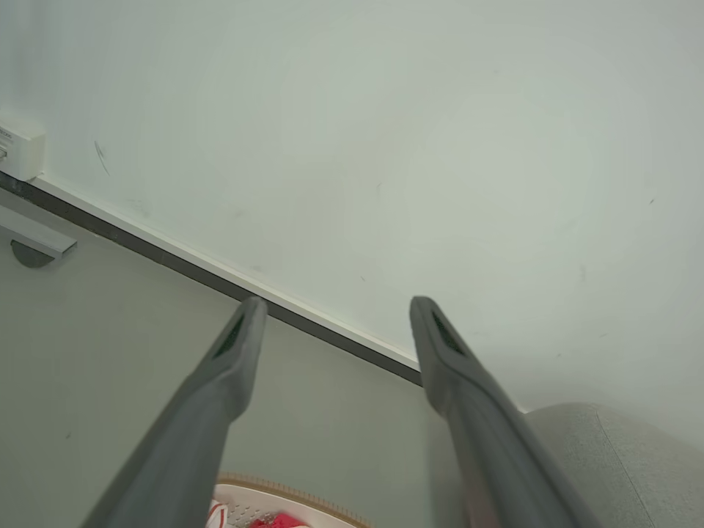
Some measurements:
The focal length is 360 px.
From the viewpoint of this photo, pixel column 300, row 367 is 73.0 cm away.
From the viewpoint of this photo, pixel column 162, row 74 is 55.0 cm away.
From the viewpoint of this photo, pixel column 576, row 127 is 56.4 cm away.
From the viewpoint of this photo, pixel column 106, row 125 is 59.3 cm away.
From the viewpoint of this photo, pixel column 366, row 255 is 70.2 cm away.
